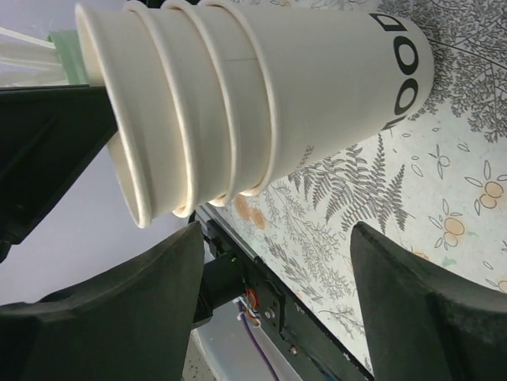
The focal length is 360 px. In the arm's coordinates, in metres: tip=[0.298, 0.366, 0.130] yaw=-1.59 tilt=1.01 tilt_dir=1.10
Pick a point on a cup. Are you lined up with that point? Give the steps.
Cup: at (227, 40)
Going straight down, the gripper lands at: (451, 156)
Error right in the image ≈ -0.017 m
Error up in the image ≈ 0.072 m
Image right, in the arm's axes = (cos(yaw), sin(yaw)) = (cos(-1.59), sin(-1.59)) = (-0.019, -1.000)
Image up, in the arm's axes = (-sin(yaw), cos(yaw)) = (1.000, -0.019)
Move = error right · image right + error up · image up = -0.017 · (-0.019, -1.000) + 0.072 · (1.000, -0.019) = (0.072, 0.016) m
Target = tip + move = (0.298, 0.366) + (0.072, 0.016) = (0.370, 0.382) m
Distance to move = √(0.072² + 0.016²) = 0.074 m
Lined up (within 0.02 m)? 0.074 ≥ 0.02, so no
